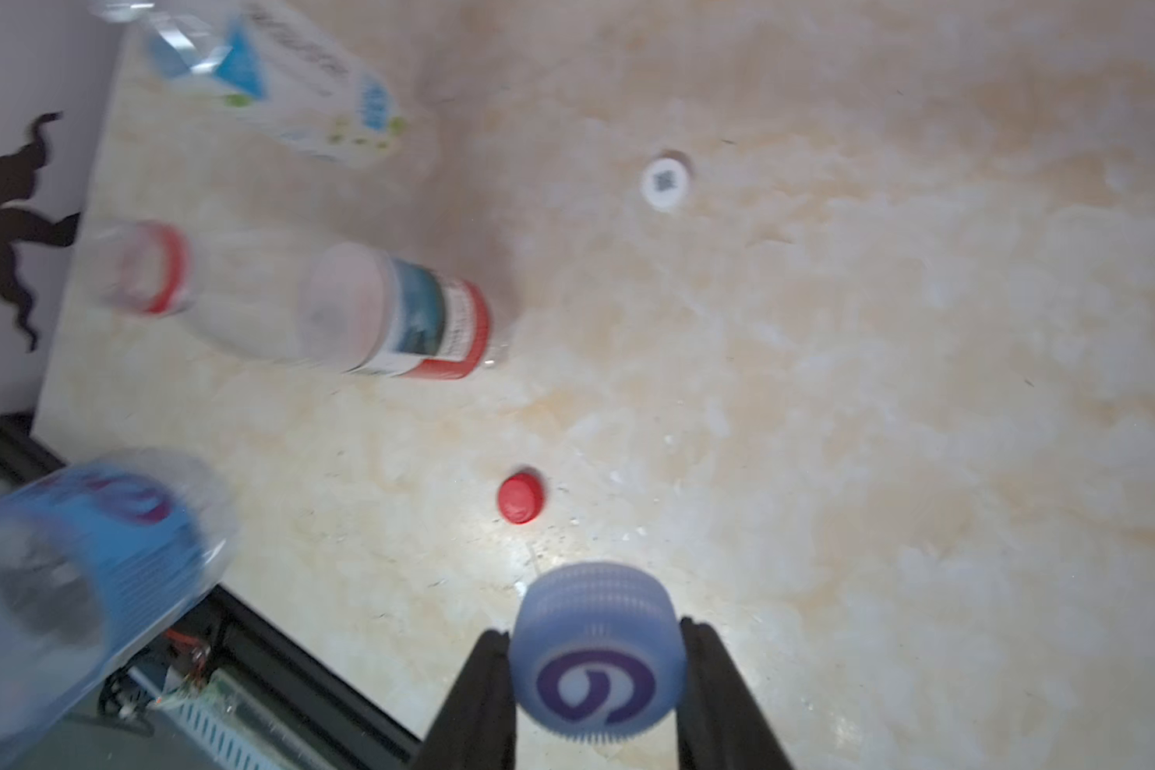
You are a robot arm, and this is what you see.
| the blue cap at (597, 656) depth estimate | 80 millimetres. |
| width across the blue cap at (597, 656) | 27 millimetres. |
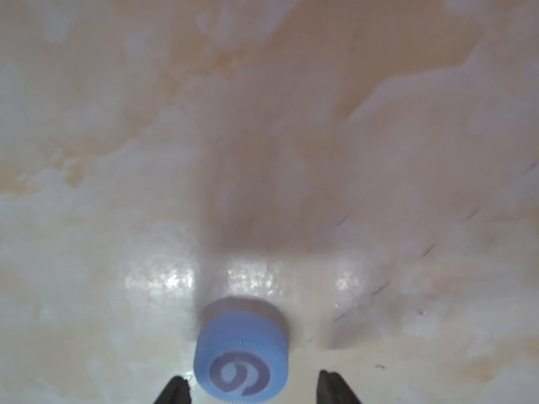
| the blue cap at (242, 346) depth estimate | 90 millimetres. |
